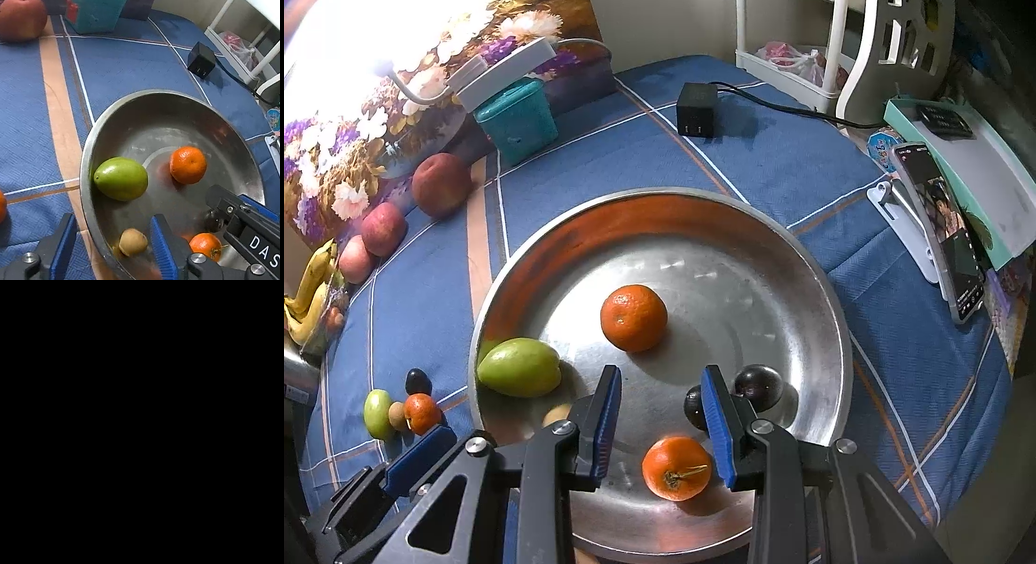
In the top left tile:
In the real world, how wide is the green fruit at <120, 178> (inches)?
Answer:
1.8 inches
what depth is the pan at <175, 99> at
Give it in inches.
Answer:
9.0 inches
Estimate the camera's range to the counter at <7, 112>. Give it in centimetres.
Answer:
19.3 centimetres
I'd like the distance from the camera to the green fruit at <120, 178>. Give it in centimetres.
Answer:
16.0 centimetres
